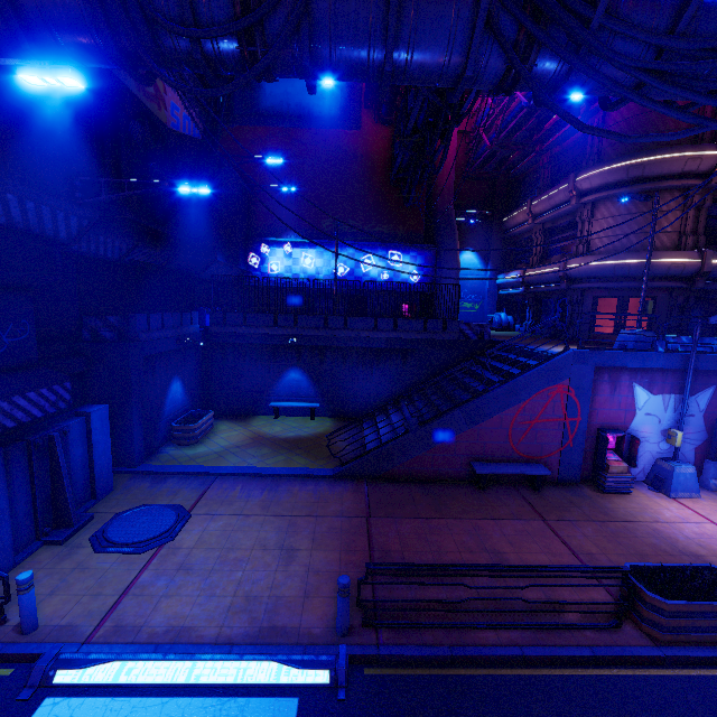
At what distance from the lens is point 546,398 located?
476 inches

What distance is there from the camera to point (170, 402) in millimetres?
14727

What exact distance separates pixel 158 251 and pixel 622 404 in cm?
1917

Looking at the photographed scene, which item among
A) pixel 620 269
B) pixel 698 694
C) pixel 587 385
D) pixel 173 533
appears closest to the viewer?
pixel 698 694

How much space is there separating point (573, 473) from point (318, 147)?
23111mm

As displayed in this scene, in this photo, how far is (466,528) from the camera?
9.69 meters

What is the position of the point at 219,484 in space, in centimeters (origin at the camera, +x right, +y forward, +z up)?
(-449, 1153, -405)

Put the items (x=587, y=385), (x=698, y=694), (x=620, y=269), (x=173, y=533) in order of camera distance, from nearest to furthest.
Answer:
(x=698, y=694), (x=173, y=533), (x=587, y=385), (x=620, y=269)

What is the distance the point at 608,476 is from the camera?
11727mm

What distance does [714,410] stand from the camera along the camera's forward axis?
12.6m

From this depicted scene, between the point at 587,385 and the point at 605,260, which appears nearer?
the point at 587,385

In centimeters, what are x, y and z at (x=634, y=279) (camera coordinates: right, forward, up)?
(1385, 1798, 396)

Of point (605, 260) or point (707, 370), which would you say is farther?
point (605, 260)

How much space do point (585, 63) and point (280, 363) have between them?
15.2 metres

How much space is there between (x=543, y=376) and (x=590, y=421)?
8.43ft

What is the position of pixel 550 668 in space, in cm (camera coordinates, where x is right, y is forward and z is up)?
(329, 614, -531)

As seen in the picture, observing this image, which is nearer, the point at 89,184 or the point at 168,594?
the point at 168,594

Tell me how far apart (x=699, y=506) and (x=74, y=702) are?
1604cm

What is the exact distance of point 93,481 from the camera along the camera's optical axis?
33.2ft

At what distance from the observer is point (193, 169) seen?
1352cm

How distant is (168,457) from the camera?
13.1 m

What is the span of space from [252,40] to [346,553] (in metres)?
10.7

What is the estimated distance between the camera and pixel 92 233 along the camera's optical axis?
1159 cm
